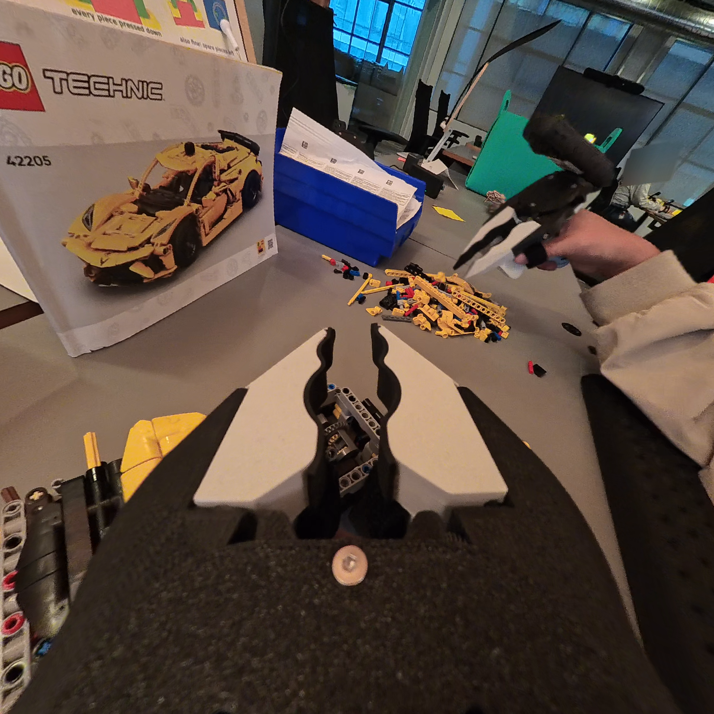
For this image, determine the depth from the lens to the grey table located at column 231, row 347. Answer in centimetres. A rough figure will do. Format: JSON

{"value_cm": 28}

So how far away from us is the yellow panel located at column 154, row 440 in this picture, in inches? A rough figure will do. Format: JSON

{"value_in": 5}

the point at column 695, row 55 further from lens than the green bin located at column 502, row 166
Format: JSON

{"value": true}

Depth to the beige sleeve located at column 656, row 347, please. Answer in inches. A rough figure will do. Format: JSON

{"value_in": 13}

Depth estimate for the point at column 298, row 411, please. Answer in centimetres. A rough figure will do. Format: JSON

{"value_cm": 9}

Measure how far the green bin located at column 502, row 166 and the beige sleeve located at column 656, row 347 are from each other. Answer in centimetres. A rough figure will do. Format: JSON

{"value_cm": 111}

